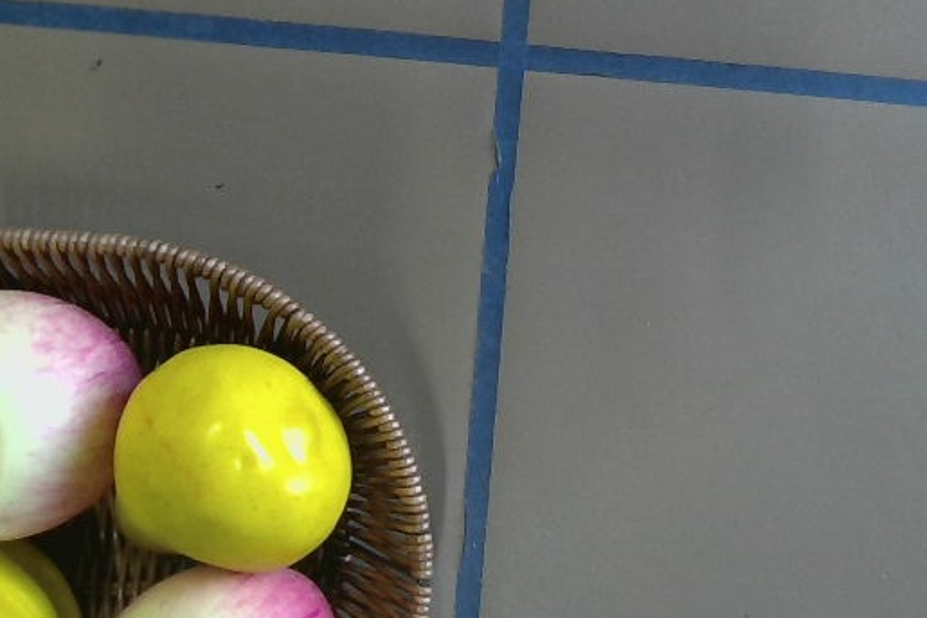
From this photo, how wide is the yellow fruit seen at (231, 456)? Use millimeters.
~72 mm
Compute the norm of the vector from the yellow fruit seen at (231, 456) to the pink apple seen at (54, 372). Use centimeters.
~6.4 cm
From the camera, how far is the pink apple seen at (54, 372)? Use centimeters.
~25.9 cm
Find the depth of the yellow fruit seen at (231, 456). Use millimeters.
~250 mm
